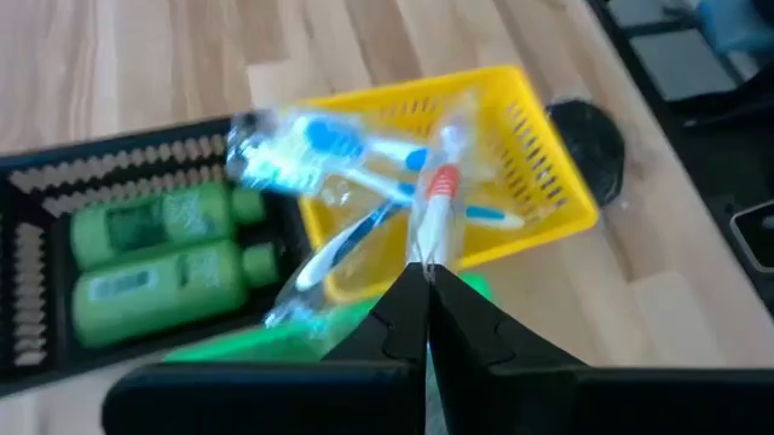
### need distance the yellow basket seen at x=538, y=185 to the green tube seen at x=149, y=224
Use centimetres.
22.9 centimetres

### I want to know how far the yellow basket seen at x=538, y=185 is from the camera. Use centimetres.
24.6 centimetres

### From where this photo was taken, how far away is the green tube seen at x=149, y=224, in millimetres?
212 millimetres

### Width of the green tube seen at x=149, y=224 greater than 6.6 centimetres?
no

